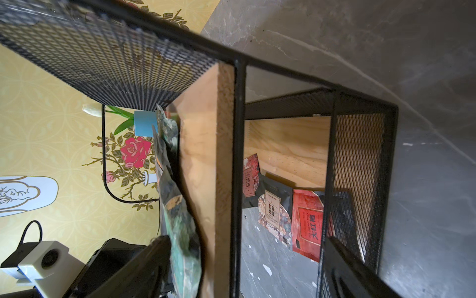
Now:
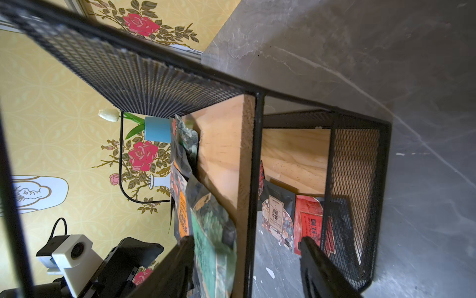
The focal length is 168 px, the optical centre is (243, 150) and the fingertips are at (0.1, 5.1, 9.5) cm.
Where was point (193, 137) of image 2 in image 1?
[173, 129]
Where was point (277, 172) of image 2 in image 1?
[272, 166]
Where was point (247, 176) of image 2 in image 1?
[228, 171]
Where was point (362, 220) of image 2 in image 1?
[366, 215]
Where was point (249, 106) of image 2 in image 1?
[226, 79]
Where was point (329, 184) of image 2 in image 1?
[330, 176]
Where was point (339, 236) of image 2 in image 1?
[341, 233]
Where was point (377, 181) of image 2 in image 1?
[383, 172]
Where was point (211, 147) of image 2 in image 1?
[190, 137]
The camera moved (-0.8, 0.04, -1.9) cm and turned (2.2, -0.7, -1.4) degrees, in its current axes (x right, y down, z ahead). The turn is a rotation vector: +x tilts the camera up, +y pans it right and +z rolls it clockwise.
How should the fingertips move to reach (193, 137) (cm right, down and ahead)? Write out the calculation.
Same point in image 1: (173, 129)
Lens distortion: small
Without the rotation = (173, 129) rotated by (-2.2, 0.7, 1.4) degrees = (176, 134)
Shift in x = 176 - 193 = -17 px
Pixels from centre = 176 - 243 = -67 px
Depth = (focal length · move right - pixels from centre · move ahead) / shift = (168 · (-0.8) - (-67) · (-1.9)) / (-17) = (-134.4 - 127.3) / (-17) = -261.7 / (-17) = 15.4 cm
Right of the camera ≈ -4.6 cm
Down from the camera ≈ -1.0 cm
From the fingertips = (right, down, depth) - fingertips = (-4.6, -1.0, 15.4) - (0.1, 5.1, 9.5) = (-4.7, -6.1, 5.9) cm
Between the fingers? no
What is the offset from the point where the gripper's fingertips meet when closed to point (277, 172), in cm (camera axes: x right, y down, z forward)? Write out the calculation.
Same point in image 1: (272, 166)
Lens distortion: small
Without the rotation = (272, 166) rotated by (-2.2, 0.7, 1.4) degrees = (274, 173)
Shift in x = 274 - 277 = -3 px, too small to triangulate
Estimated depth ≈ 28.6 cm
Right of the camera = (x - centre x) · depth / focal length = (277 - 243) · 28.6 / 168 = 5.8 cm
Down from the camera = (y - centre y) · depth / focal length = (172 - 150) · 28.6 / 168 = 3.7 cm
From the fingertips = (right, down, depth) - fingertips = (5.8, 3.7, 28.6) - (0.1, 5.1, 9.5) = (5.7, -1.4, 19.1) cm
Between the fingers? no
